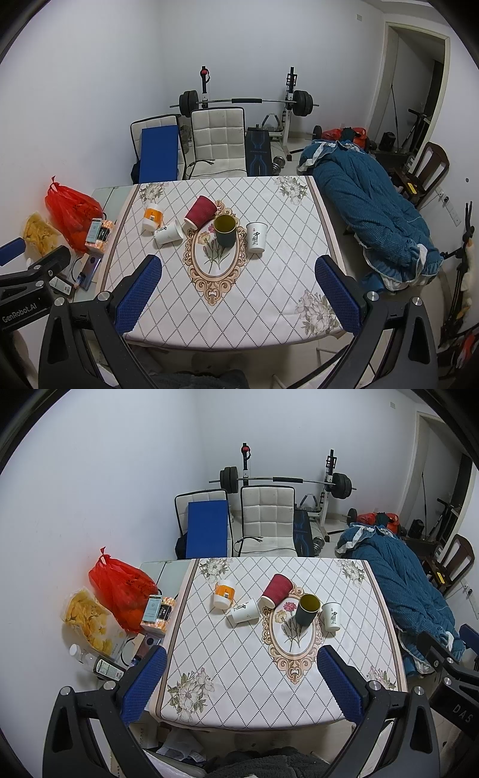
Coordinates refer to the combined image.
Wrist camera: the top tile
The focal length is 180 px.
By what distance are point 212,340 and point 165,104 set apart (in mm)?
2224

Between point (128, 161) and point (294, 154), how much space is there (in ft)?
6.116

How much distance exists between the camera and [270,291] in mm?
496

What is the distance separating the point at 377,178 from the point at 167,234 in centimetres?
165.6

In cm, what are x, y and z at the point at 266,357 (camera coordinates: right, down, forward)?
(17.5, 93.7, 80.9)

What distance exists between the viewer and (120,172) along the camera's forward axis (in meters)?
1.099

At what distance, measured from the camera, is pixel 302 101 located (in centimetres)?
170.3

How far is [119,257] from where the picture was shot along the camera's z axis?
56.0 centimetres

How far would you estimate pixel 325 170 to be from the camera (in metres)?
1.526

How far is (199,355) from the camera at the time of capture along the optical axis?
0.808 metres

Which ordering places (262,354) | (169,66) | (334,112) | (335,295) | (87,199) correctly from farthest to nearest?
(334,112)
(169,66)
(262,354)
(87,199)
(335,295)

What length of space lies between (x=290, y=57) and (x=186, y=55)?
119.7 centimetres

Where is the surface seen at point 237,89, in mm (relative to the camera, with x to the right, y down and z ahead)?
(-8, -1366, 1924)

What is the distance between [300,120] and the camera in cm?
227.1

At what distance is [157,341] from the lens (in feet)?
1.249

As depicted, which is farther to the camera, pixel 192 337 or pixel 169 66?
pixel 169 66

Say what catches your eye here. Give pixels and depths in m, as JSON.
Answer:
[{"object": "blue quilt", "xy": [368, 210], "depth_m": 1.070}, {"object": "orange-and-white cup", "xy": [152, 218], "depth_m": 0.612}, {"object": "red cup", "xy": [200, 212], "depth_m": 0.627}, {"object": "white printed cup", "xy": [256, 237], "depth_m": 0.562}]

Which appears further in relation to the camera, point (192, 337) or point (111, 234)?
point (111, 234)
